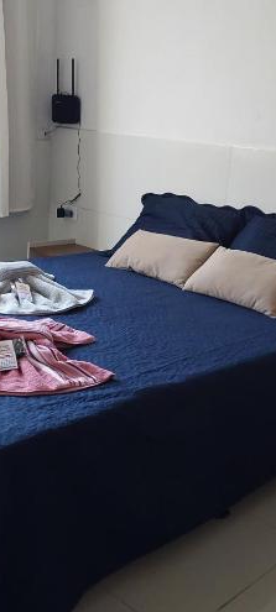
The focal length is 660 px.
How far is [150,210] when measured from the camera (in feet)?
10.7

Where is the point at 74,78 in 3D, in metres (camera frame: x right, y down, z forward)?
(-0.37, -1.32, 3.83)

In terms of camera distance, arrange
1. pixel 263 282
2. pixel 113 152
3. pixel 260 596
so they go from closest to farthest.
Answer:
pixel 260 596 → pixel 263 282 → pixel 113 152

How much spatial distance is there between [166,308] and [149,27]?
168 cm

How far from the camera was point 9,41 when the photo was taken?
3.59 meters

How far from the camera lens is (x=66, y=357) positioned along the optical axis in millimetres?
1836

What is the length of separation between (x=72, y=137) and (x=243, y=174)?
1.30m

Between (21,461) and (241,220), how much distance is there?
6.25ft

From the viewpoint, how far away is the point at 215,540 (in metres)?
1.95

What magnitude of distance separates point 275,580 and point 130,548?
0.43m

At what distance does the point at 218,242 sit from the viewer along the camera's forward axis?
9.66 feet

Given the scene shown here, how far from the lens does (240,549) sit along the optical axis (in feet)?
6.31

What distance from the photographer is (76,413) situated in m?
1.52

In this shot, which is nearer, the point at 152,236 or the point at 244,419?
the point at 244,419

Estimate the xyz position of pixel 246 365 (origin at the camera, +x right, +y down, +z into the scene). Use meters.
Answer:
(0.33, 0.18, 1.98)

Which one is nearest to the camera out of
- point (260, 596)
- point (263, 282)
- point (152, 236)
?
point (260, 596)

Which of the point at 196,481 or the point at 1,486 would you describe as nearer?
the point at 1,486

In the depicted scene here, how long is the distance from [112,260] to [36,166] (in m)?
1.23

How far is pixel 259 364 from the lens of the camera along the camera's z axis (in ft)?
6.63

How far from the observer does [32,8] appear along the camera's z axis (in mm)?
3679

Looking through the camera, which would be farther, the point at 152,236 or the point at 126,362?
the point at 152,236

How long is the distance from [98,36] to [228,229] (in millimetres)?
1478

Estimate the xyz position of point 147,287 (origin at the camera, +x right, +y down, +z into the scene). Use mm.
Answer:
(41, -77, 2742)
